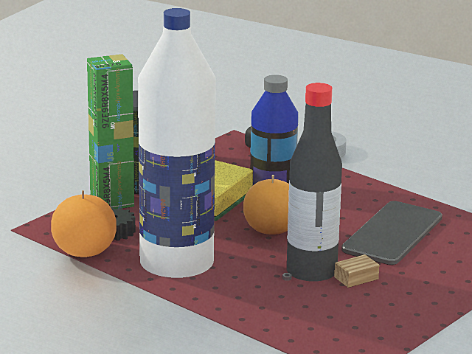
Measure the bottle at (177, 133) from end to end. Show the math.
Real size ~ 31.7 cm
Endpoints: (177, 8), (177, 277)
Apparent size = 277 - 8 = 269 px
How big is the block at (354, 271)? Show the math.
Real size ~ 5.3 cm
Endpoints: (334, 277), (378, 265)
Apparent size = sqrt((378 - 334)**2 + (277 - 265)**2) = 46 px
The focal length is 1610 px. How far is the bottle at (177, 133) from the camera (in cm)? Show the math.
Distance from the camera = focal length * real size / apparent size = 1610 * 31.7 / 269 = 189.7 cm
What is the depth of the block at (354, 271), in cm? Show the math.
Distance from the camera = focal length * real size / apparent size = 1610 * 5.3 / 46 = 185.5 cm
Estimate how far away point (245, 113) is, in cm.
234.2
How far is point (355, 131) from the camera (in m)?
2.287
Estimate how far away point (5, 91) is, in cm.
240.6
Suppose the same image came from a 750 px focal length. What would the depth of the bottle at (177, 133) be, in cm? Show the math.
Distance from the camera = focal length * real size / apparent size = 750 * 31.7 / 269 = 88.4 cm
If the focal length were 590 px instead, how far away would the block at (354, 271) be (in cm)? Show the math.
Distance from the camera = focal length * real size / apparent size = 590 * 5.3 / 46 = 68.0 cm
